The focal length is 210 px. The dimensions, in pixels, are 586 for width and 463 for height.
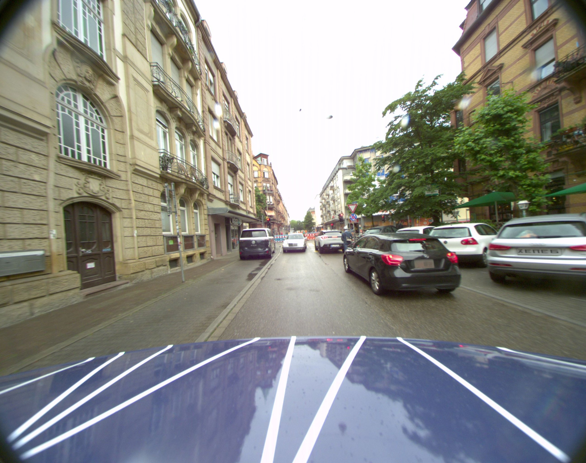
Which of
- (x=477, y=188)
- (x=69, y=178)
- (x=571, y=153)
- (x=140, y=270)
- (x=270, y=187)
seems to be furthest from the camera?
(x=270, y=187)

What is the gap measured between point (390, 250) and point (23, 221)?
304 inches

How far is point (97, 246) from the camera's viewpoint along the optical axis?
6170mm

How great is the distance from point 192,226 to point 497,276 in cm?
1219

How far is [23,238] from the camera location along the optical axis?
4.22m

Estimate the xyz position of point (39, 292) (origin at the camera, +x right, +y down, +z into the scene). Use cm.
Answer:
(-537, 124, 434)

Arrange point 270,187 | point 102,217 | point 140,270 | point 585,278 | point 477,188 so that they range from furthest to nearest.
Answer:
1. point 270,187
2. point 477,188
3. point 140,270
4. point 102,217
5. point 585,278

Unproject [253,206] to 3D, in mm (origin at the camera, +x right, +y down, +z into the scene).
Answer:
(-5476, -3646, 27424)

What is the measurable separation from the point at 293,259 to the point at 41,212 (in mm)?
10062

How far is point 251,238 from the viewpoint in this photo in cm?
1242

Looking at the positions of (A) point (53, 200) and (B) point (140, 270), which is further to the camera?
(B) point (140, 270)

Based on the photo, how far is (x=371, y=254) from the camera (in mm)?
5887

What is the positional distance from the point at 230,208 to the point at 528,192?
1847cm

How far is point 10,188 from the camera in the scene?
13.4ft

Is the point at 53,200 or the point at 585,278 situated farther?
the point at 53,200

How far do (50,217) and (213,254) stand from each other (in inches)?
346

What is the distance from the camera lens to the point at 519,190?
33.3ft

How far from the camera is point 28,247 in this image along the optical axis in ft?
14.1

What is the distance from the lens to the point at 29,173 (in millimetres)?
4381

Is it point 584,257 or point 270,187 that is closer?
point 584,257

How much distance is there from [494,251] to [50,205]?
10516 mm

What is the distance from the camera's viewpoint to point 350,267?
22.1ft

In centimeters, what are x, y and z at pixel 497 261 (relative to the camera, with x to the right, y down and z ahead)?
(466, 64, 472)
